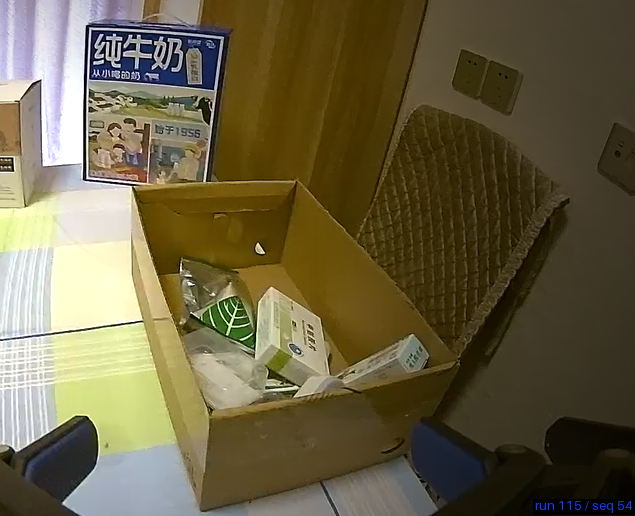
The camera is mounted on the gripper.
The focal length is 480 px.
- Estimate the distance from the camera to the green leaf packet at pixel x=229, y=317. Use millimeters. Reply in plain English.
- The green leaf packet at pixel x=229, y=317 sits 468 millimetres from the camera.
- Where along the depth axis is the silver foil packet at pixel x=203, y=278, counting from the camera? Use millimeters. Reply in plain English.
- From the viewpoint of this photo, the silver foil packet at pixel x=203, y=278 is 516 millimetres away.
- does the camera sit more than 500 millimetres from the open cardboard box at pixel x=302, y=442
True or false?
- false
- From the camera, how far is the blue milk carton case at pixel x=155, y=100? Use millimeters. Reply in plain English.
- From where the picture was taken, the blue milk carton case at pixel x=155, y=100 is about 686 millimetres away.
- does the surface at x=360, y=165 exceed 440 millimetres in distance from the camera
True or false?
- true
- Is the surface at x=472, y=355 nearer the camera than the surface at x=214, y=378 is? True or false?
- false
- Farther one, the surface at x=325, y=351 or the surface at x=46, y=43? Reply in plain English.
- Of the surface at x=325, y=351 and the surface at x=46, y=43, the more remote from the camera is the surface at x=46, y=43.
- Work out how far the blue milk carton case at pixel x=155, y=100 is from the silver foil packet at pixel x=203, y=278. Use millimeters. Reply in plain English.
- Going straight from the blue milk carton case at pixel x=155, y=100 to the silver foil packet at pixel x=203, y=278 covers 341 millimetres.
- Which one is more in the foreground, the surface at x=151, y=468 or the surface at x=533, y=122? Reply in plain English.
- Between the surface at x=533, y=122 and the surface at x=151, y=468, the nearer to the camera turns out to be the surface at x=151, y=468.
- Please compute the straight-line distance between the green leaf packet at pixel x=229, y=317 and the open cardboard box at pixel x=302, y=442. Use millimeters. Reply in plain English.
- The green leaf packet at pixel x=229, y=317 and the open cardboard box at pixel x=302, y=442 are 174 millimetres apart.
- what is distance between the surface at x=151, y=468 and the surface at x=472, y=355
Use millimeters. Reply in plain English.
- Going straight from the surface at x=151, y=468 to the surface at x=472, y=355 covers 712 millimetres.
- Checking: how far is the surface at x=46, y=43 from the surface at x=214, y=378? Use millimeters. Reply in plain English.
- From the surface at x=46, y=43 to the surface at x=214, y=378 it is 1396 millimetres.
